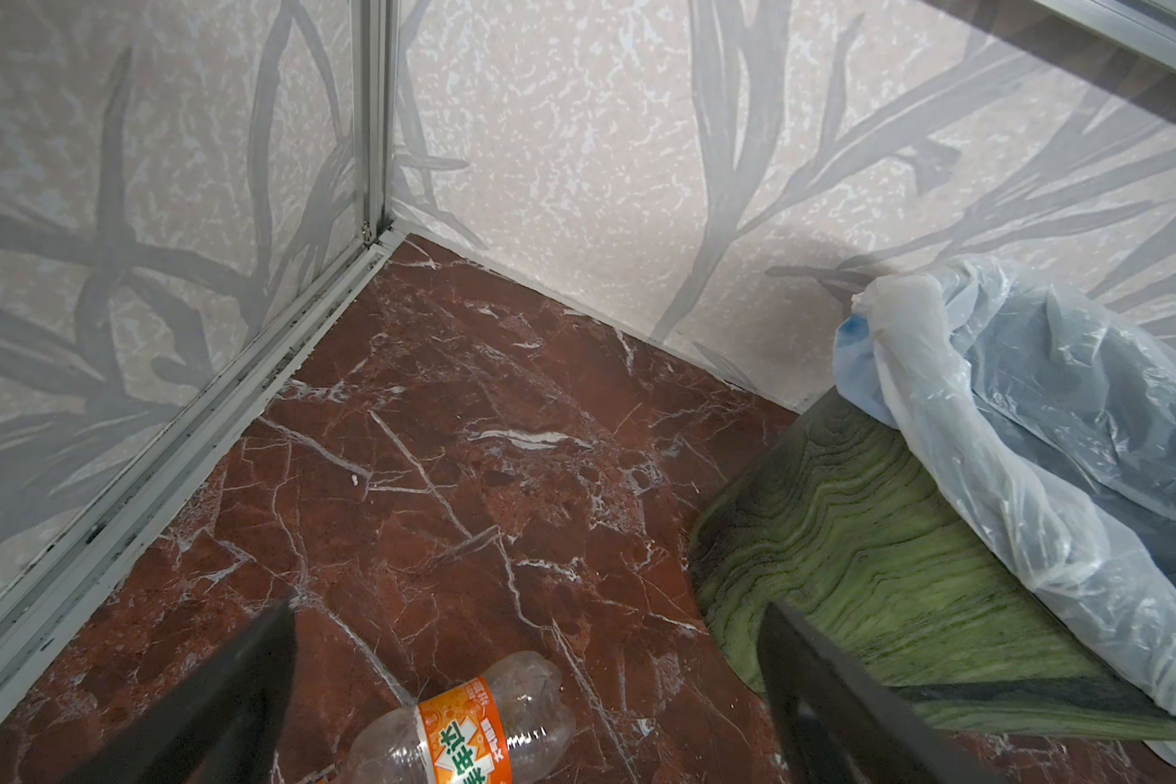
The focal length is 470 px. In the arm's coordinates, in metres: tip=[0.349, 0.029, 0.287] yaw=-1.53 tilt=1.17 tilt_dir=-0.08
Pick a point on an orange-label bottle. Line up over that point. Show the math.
Orange-label bottle: pixel (461, 727)
Spot straight below the gripper: (412, 729)
Gap right in the picture ≈ 0.026 m
Gap up in the picture ≈ 0.001 m
Picture right, in the arm's axes = (cos(yaw), sin(yaw)) = (cos(-1.53), sin(-1.53)) = (0.041, -0.999)
Picture up, in the arm's axes = (-sin(yaw), cos(yaw)) = (0.999, 0.041)
Move = gap right × picture right + gap up × picture up = 0.026 × (0.041, -0.999) + 0.001 × (0.999, 0.041) = (0.002, -0.026) m
New position = tip + move = (0.349, 0.029) + (0.002, -0.026) = (0.351, 0.003) m
Distance to move = √(0.002² + (-0.026)²) = 0.026 m
Lined up already (within 0.02 m)? 0.026 ≥ 0.02, so no
